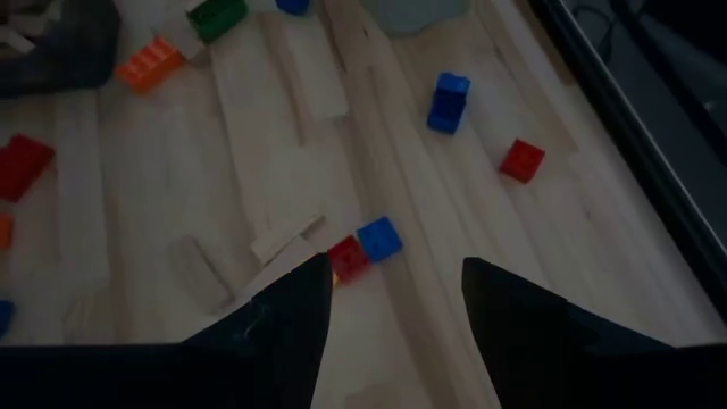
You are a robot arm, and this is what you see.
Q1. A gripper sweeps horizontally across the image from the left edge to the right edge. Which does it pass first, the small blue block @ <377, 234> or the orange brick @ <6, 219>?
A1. The orange brick

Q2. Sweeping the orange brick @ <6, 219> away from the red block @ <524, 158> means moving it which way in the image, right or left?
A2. Left

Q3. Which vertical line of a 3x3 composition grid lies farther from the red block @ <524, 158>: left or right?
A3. Left

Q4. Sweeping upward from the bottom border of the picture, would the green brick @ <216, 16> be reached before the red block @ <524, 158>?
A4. No

